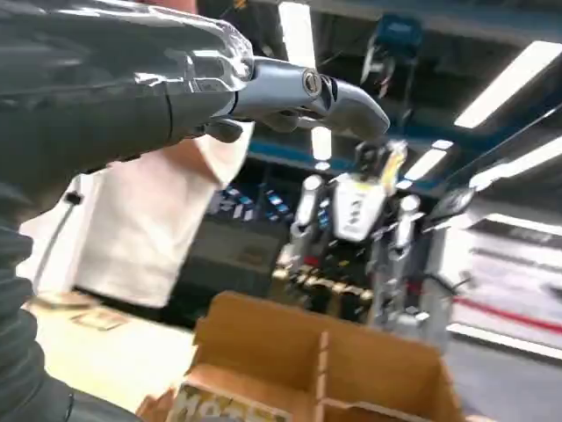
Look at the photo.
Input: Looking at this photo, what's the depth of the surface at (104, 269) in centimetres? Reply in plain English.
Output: Looks like 75 cm.
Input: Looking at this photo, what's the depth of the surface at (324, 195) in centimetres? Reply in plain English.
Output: Looks like 238 cm.
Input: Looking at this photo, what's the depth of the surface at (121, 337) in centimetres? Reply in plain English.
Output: Looks like 54 cm.
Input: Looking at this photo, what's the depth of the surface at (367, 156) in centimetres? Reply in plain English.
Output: Looks like 245 cm.
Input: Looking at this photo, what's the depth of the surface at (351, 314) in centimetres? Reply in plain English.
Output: Looks like 236 cm.
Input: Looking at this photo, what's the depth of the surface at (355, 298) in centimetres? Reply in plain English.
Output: Looks like 237 cm.
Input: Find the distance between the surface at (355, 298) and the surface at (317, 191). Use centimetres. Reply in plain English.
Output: About 71 cm, straight-line.
